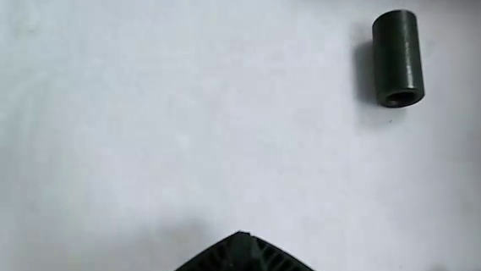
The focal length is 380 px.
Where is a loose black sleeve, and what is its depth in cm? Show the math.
Position in the image: (396, 58)
Edges: (391, 11), (401, 107)
Size in pixels = √((401 - 391)² + (107 - 11)²) = 97 px
Real size ≈ 3.9 cm
Depth = focal length × real size / size in pixels = 380 × 3.9 / 97 = 15.3 cm
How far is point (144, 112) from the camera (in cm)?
16.2
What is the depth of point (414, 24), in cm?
15.7
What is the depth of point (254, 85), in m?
0.17
